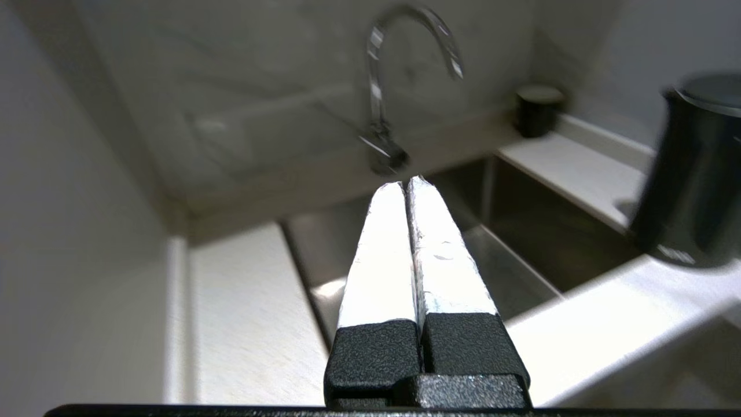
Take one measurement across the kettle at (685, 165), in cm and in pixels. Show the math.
Actual span ≈ 24.6 cm
Edges: (685, 80), (685, 266)
Span in pixels = 266 − 80 = 186 px
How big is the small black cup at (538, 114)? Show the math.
Actual span ≈ 11.8 cm
Edges: (538, 136), (540, 84)
Span in pixels = √((540 − 538)² + (136 − 84)²) = 52 px
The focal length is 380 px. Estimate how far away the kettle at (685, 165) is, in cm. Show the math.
Depth = focal length × actual span ÷ span in pixels = 380 × 24.6 ÷ 186 = 50.3 cm
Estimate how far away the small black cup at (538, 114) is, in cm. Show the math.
Depth = focal length × actual span ÷ span in pixels = 380 × 11.8 ÷ 52 = 86.2 cm
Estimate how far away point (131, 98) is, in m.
0.60
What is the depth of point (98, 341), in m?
0.32
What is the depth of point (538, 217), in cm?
78.6
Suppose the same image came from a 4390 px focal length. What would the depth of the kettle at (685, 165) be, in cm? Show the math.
Depth = focal length × actual span ÷ span in pixels = 4390 × 24.6 ÷ 186 = 580.6 cm
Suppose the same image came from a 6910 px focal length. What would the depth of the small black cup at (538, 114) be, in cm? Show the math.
Depth = focal length × actual span ÷ span in pixels = 6910 × 11.8 ÷ 52 = 1568.0 cm
